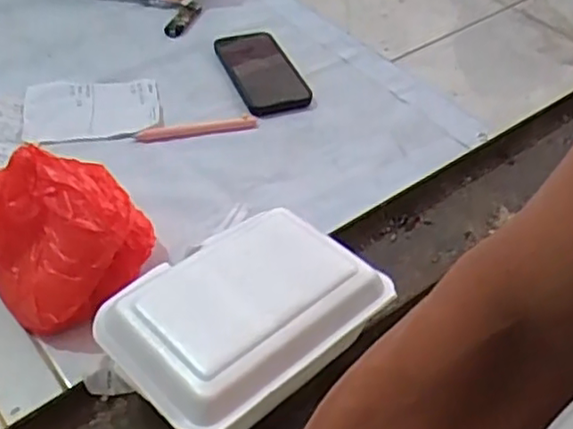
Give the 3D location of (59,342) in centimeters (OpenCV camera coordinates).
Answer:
(-18.7, 10.5, 54.2)

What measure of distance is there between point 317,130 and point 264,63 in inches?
6.53

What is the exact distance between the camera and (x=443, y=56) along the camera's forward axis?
879mm

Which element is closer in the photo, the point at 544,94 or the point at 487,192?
the point at 487,192

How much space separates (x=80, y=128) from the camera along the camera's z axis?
2.347 feet

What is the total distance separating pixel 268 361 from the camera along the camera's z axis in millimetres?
409

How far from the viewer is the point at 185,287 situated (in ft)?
1.458

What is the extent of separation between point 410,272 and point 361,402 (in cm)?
29.8

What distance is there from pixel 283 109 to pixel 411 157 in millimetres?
153

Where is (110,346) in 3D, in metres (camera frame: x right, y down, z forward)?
(-0.114, 0.085, 0.426)

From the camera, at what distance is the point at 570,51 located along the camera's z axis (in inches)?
35.46

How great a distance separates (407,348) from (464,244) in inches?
13.59

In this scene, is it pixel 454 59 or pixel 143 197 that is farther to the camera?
pixel 454 59

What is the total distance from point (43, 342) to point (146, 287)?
15.9 centimetres

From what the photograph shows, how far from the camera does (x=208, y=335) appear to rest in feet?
1.360

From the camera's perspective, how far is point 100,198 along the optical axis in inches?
20.49

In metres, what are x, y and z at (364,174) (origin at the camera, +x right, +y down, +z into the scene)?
(0.081, -0.043, 0.706)

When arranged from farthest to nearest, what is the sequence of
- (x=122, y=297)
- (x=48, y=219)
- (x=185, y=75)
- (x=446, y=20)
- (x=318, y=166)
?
(x=446, y=20), (x=185, y=75), (x=318, y=166), (x=48, y=219), (x=122, y=297)

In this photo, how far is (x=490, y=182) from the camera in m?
0.675

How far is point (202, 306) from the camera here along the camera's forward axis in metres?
0.430

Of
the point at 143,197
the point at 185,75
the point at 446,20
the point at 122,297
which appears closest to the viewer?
the point at 122,297

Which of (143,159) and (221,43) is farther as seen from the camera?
(221,43)

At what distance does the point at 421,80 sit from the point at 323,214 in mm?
276
